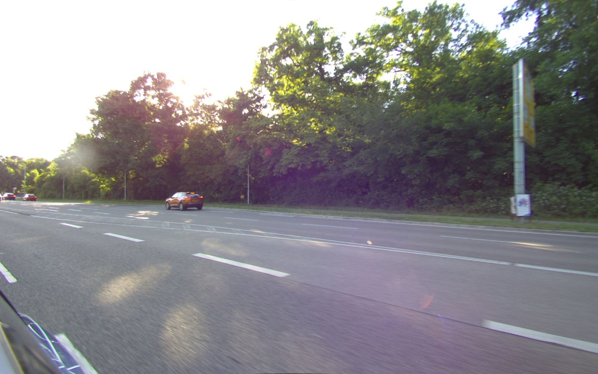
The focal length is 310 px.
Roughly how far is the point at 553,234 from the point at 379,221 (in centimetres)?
662

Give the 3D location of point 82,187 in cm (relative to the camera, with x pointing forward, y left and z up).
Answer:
(6672, 4556, -31)

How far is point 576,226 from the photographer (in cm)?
1126

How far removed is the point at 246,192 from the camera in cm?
3777

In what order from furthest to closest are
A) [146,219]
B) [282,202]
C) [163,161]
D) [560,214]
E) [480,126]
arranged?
[163,161] > [282,202] > [146,219] > [480,126] > [560,214]

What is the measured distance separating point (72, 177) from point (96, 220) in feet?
230

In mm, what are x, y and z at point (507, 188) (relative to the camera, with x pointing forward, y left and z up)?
(17603, -12083, -109)

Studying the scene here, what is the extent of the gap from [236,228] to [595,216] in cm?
1605

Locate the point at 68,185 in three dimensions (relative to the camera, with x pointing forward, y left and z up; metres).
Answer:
(71.92, 52.16, 0.15)

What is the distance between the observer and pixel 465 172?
18.8 meters

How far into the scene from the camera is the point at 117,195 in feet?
190

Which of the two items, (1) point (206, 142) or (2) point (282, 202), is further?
(1) point (206, 142)

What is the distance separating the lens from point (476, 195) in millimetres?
17424

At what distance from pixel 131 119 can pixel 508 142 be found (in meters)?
45.1

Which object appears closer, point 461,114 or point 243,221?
point 243,221

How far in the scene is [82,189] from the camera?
6802cm

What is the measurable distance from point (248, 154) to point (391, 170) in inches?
540

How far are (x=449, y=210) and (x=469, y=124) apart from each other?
491 centimetres

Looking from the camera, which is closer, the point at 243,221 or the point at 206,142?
the point at 243,221

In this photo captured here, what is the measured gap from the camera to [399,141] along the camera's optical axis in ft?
68.5

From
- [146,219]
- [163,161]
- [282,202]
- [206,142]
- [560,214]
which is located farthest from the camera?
[163,161]

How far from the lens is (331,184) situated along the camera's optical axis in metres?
25.6

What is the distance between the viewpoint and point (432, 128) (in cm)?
1915
